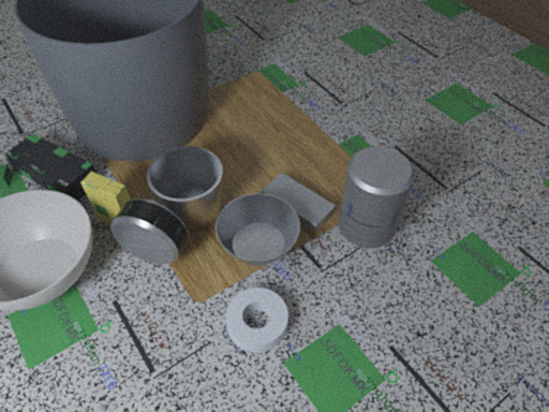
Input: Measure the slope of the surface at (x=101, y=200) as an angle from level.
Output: 90 degrees
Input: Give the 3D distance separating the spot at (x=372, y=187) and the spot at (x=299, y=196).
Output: 5.3in
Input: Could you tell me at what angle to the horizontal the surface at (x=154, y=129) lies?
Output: 84 degrees
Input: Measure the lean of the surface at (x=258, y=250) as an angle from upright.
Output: 90 degrees
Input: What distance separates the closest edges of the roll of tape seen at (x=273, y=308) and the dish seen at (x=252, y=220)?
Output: 1.1in
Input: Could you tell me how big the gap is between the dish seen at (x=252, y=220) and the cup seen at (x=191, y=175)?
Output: 0.5in
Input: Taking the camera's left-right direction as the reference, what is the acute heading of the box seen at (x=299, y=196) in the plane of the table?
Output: 40 degrees
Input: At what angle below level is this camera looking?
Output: 51 degrees
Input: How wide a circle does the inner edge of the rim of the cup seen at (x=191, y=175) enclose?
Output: 3.3in
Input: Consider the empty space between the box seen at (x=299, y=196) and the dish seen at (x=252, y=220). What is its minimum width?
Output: 0.6in
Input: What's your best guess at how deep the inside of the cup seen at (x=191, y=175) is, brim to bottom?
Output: 2.7in
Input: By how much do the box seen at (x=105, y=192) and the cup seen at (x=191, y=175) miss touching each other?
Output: 1.0in
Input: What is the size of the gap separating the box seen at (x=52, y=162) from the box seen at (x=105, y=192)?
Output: 1.6in
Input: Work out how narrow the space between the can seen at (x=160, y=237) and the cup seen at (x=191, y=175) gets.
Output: 0.6in
